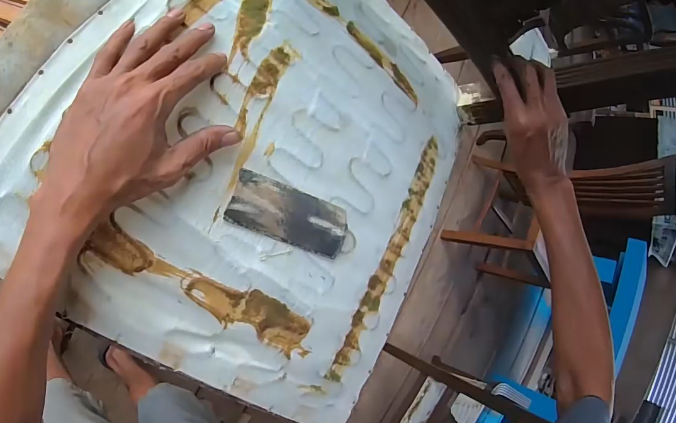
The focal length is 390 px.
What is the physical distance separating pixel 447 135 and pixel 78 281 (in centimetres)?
44.5

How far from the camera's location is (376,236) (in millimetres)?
405

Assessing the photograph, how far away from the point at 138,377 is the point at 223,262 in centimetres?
67.3

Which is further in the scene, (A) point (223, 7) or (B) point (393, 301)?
(B) point (393, 301)

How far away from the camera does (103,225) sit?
0.833 feet

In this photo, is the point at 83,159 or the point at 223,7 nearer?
the point at 83,159

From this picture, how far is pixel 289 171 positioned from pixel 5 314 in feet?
0.840

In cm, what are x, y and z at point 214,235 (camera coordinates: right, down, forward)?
(-10.0, 1.9, 30.3)

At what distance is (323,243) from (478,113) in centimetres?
29.9

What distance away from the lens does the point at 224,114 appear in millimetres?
303

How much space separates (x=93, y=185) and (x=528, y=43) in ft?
5.853

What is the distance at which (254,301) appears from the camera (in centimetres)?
33.2

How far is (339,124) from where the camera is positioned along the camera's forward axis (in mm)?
368

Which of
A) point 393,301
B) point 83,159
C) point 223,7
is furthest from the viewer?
point 393,301

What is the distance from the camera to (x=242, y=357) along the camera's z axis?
336mm

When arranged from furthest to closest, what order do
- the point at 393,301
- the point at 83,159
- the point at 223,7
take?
1. the point at 393,301
2. the point at 223,7
3. the point at 83,159

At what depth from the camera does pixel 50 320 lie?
201 mm

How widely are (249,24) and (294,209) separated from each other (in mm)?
170

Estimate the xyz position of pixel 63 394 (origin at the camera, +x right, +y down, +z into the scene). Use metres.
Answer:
(-0.468, 0.326, 0.500)

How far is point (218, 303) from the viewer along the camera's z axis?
31.4 cm

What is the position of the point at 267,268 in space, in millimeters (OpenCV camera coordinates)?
(-61, 50, 331)

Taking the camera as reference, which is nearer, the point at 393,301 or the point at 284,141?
the point at 284,141

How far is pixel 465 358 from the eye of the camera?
2.151 m
